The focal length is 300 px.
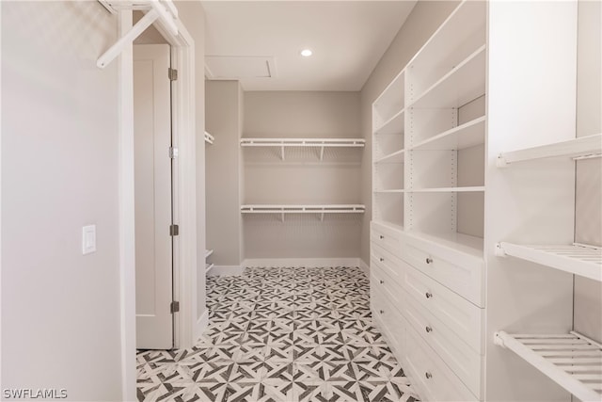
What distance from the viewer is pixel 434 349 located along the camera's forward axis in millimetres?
1528

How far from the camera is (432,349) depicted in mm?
1551

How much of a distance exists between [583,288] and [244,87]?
4.40m

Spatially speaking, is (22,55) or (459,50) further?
(459,50)

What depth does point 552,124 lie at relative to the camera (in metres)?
1.14

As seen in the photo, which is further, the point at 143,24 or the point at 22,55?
the point at 143,24

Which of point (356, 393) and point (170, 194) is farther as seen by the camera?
point (170, 194)

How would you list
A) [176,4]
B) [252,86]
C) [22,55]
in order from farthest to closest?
[252,86] → [176,4] → [22,55]

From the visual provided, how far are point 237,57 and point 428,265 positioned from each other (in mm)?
3153

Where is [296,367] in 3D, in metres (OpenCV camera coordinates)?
(-0.03, 1.13, 2.06)

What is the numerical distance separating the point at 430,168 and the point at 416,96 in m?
0.48

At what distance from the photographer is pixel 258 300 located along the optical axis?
3.34 meters

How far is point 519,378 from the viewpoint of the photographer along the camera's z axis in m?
1.15

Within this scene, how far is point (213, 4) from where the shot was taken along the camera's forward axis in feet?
8.49

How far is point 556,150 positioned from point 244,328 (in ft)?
8.23

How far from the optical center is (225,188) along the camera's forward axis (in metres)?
4.33

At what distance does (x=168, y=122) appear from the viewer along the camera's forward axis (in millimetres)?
2234

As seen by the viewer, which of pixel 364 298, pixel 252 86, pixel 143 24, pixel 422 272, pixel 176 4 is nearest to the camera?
pixel 143 24

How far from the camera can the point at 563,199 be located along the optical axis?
113 cm

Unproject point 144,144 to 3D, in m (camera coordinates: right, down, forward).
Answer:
(-1.16, -0.42, 2.24)

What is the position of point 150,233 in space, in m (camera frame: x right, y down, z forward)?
(-1.12, 0.24, 2.25)

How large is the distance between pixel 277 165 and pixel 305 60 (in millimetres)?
1618

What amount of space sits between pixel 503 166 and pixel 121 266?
1.59 meters
